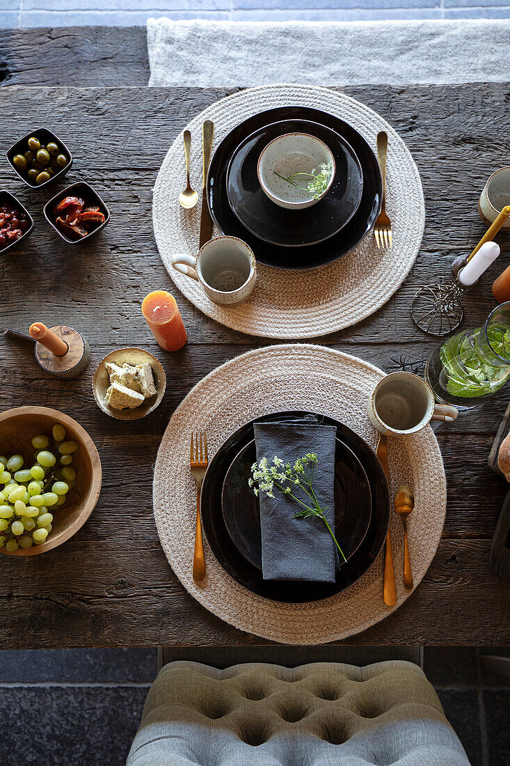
What's the end-to-end length of the gold spoon at (404, 512), in metres?
=> 0.143 m.
teleop here, will the woven round placemat at (273, 395) fit between the pads at 0.2 m open? Reply YES or NO.
=> NO.
the black dinner plate at (256, 574), width
Report lengths in metres.
=> 0.253 m.
